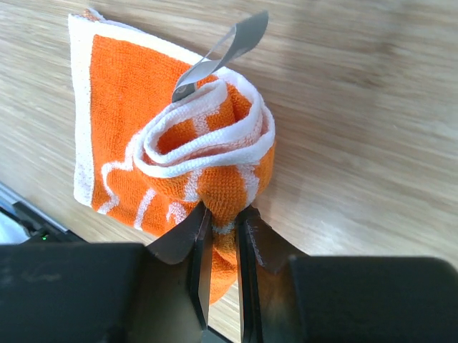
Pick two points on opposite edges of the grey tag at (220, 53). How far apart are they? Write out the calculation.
True size ≈ 4.6 cm
Endpoints: (175, 86), (268, 19)
Apparent size = sqrt((268 - 175)^2 + (86 - 19)^2) = 115 px
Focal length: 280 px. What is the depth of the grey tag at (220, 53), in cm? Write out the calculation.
Distance from the camera = focal length * true size / apparent size = 280 * 4.6 / 115 = 11.2 cm
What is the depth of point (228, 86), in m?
0.12
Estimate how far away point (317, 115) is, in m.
0.12
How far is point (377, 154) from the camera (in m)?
0.11
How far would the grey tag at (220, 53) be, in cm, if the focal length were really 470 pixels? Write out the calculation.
Distance from the camera = focal length * true size / apparent size = 470 * 4.6 / 115 = 18.8 cm
